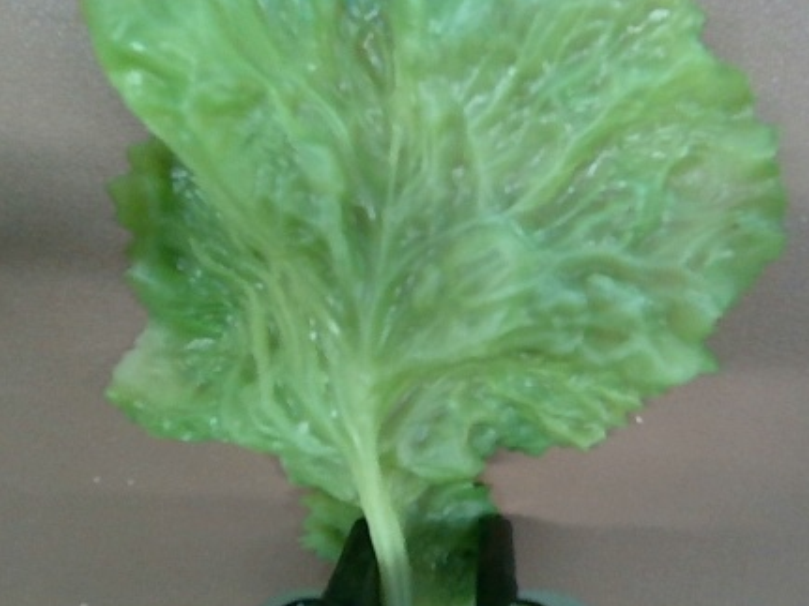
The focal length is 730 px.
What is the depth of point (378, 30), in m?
0.117
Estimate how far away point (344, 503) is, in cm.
14.9
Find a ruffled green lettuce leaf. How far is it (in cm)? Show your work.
Location: (423, 222)
Opposite edges: (96, 52), (632, 411)
Size in the image = sqrt((632 - 96)**2 + (411 - 52)**2) = 645 px
Real size ~ 11.6 cm
Distance = focal length * real size / size in the image = 730 * 11.6 / 645 = 13.1 cm
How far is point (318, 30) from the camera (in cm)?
11.5
